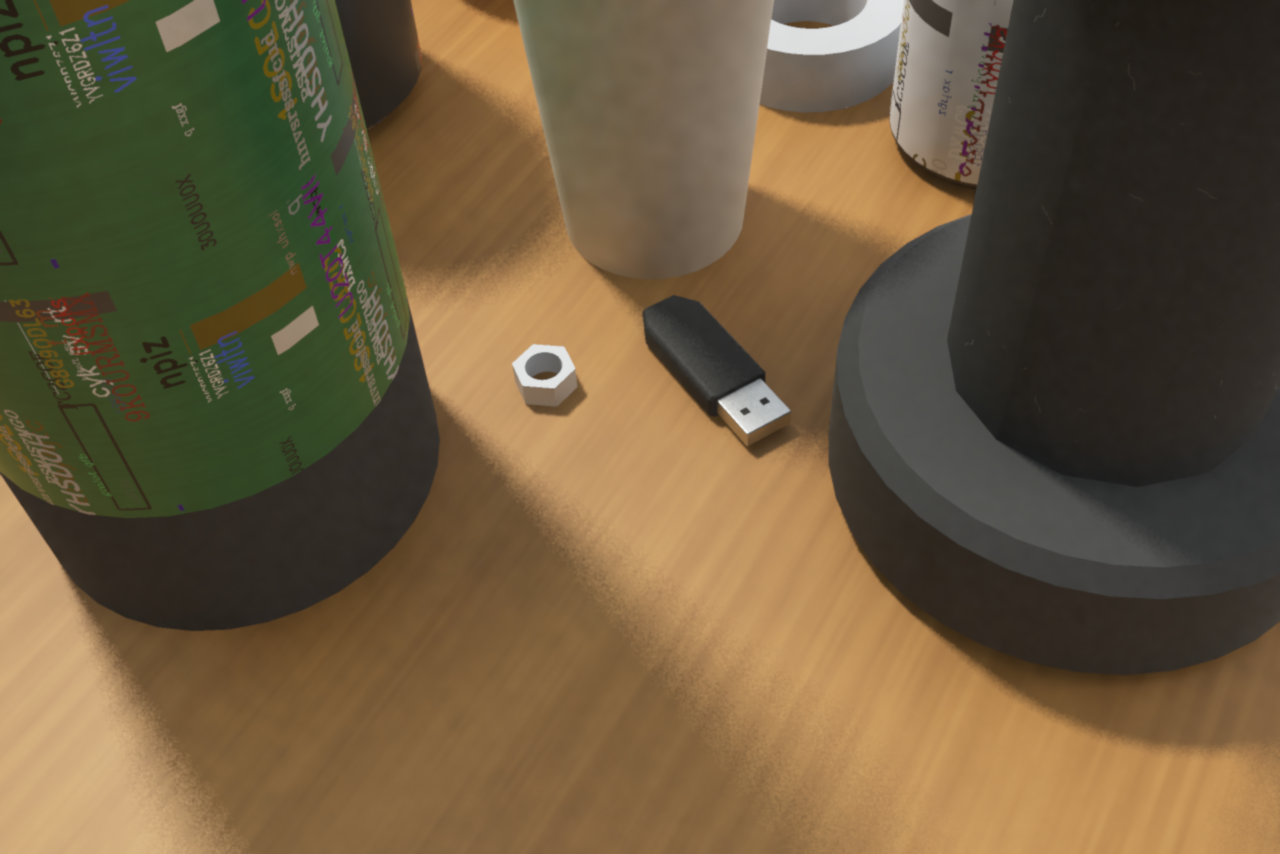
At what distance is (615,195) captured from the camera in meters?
0.314

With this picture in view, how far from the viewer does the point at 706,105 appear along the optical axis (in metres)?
0.294

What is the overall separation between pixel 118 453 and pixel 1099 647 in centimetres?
18.0

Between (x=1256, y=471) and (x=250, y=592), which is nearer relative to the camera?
(x=1256, y=471)

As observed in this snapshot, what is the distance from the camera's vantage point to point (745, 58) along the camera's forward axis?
292mm

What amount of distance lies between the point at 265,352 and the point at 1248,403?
0.170m

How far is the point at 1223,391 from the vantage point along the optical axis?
0.229 metres

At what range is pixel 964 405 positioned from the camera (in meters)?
0.261

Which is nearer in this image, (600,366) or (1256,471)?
(1256,471)

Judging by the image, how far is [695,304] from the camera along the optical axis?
1.051 ft

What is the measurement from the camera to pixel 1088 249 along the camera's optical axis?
0.696 ft

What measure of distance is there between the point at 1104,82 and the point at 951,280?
0.094 m

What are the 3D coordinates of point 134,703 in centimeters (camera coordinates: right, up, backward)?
(-10.0, -5.5, -26.7)

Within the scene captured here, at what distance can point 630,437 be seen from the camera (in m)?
0.305

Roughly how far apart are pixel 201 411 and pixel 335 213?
41mm

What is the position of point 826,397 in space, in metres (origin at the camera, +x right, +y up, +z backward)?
(0.043, 0.007, -0.310)

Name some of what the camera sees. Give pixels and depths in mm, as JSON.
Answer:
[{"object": "nut", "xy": [545, 363], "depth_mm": 316}, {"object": "plug", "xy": [713, 367], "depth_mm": 307}]

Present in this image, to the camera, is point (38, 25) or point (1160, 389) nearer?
point (38, 25)
